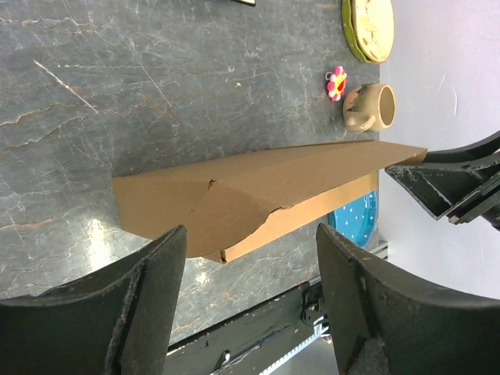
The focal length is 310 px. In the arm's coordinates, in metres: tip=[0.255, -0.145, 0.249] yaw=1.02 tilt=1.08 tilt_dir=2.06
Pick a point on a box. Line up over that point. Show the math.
Box: pixel (238, 202)
Where the gripper would land: (95, 204)
Offset right in the image ≈ 0.015 m
Offset up in the image ≈ 0.010 m
Image right, in the arm's axes = (cos(yaw), sin(yaw)) = (cos(1.02), sin(1.02)) = (0.523, 0.852)
Image up, in the arm's axes = (-sin(yaw), cos(yaw)) = (-0.852, 0.523)
Move = offset right · image right + offset up · image up = 0.015 · (0.523, 0.852) + 0.010 · (-0.852, 0.523) = (-0.001, 0.018) m
Goal = tip + move = (0.255, -0.145) + (-0.001, 0.018) = (0.254, -0.127) m
Length of the move = √((-0.001)² + 0.018²) = 0.018 m
Lined up before the move (within 0.02 m)? 0.018 < 0.02, so yes
